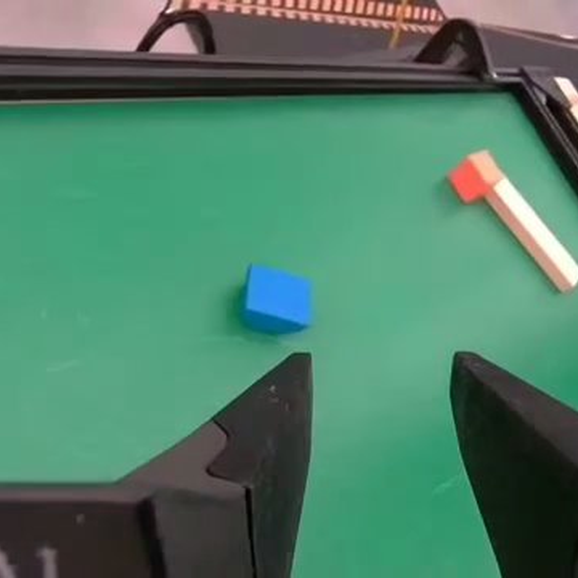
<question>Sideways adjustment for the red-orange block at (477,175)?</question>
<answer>Approximately 0.110 m right.</answer>
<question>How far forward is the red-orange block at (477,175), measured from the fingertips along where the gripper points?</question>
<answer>Around 0.351 m to go.</answer>
